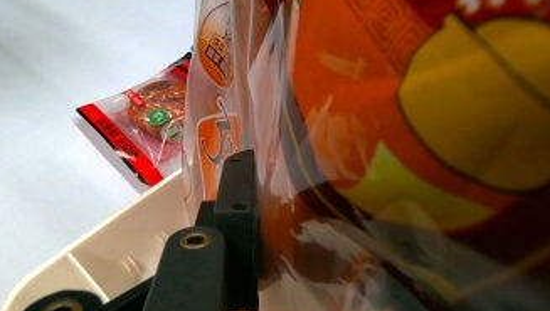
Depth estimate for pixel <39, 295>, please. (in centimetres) About 17.1 centimetres.
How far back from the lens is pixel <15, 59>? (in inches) About 14.2 inches.
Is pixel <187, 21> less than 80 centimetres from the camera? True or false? True.
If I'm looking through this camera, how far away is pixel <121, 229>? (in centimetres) About 19.9 centimetres.
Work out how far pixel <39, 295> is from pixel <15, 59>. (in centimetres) About 29.3 centimetres.
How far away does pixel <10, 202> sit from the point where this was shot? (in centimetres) About 25.5 centimetres.
